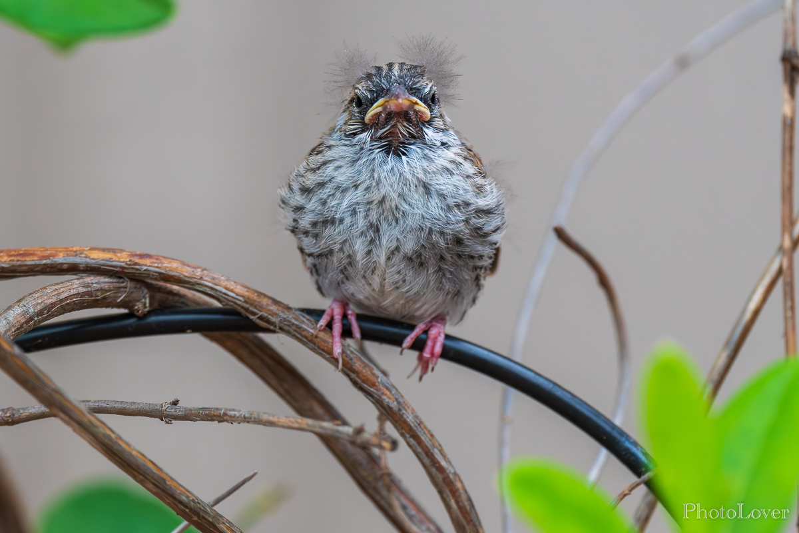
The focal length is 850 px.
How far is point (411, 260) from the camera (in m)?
0.211
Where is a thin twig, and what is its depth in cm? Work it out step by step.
Pixel: (618, 341)
Edges: (560, 226), (594, 483)
Span in pixels = sqrt((594 - 560)**2 + (483 - 226)**2) = 259 px
True span ~ 7.3 cm
Distance from the camera = focal length * true span / span in pixels = 850 * 7.3 / 259 = 24.0 cm
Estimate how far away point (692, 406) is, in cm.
10.7
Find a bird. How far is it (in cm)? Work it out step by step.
Pixel: (397, 202)
Edges: (402, 44), (409, 375)
Span in pixels = sqrt((409 - 402)**2 + (375 - 44)**2) = 331 px
True span ~ 8.4 cm
Distance from the camera = focal length * true span / span in pixels = 850 * 8.4 / 331 = 21.6 cm
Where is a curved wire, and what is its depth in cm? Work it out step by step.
Pixel: (371, 332)
Edges: (21, 336), (650, 456)
Span in pixels = sqrt((650 - 21)**2 + (456 - 336)**2) = 640 px
True span ~ 13.5 cm
Distance from the camera = focal length * true span / span in pixels = 850 * 13.5 / 640 = 17.9 cm
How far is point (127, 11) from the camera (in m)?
0.157
